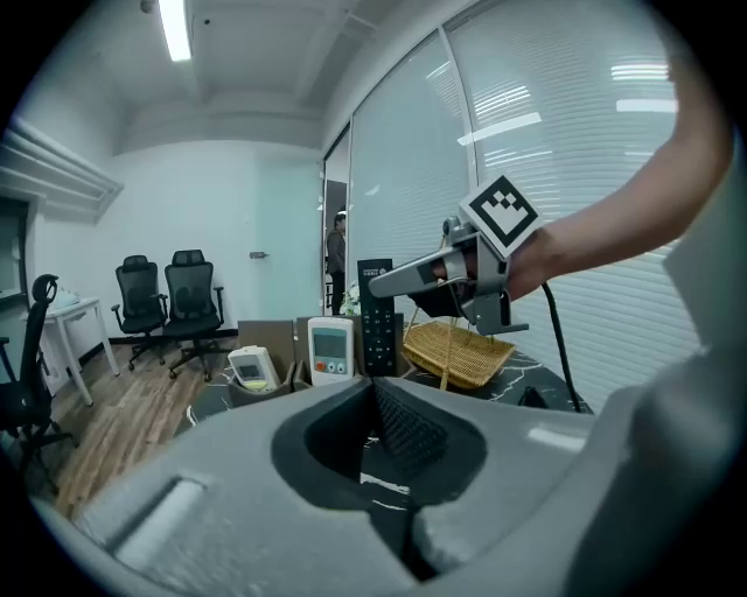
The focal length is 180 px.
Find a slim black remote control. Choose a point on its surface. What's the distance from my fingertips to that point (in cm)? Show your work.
Where the fingertips would meet: at (385, 375), depth ~ 11.0 cm
Slim black remote control: at (377, 317), depth ~ 20.9 cm
Forward = object depth - fingertip depth = 20.9 - 11.0 = 9.9 cm
Right of the fingertips ~ -0.3 cm
Down from the fingertips ~ -2.5 cm
Distance = sqrt(forward**2 + right**2 + down**2) = sqrt(9.9**2 + (-0.3)**2 + (-2.5)**2) = 10.2 cm
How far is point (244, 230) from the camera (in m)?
1.72
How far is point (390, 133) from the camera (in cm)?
86.9
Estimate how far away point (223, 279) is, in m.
1.68
